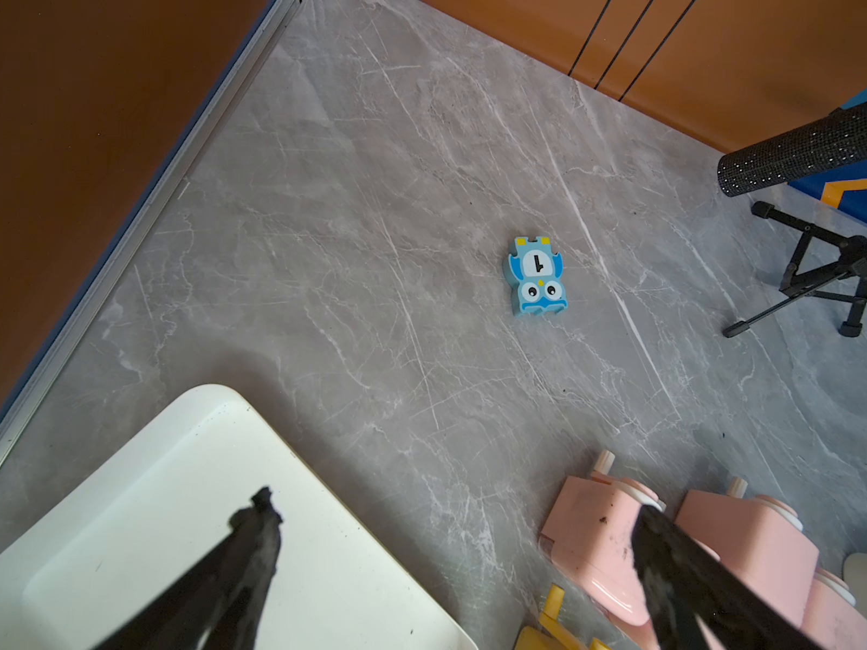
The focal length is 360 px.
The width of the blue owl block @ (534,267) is 2.1 inches.
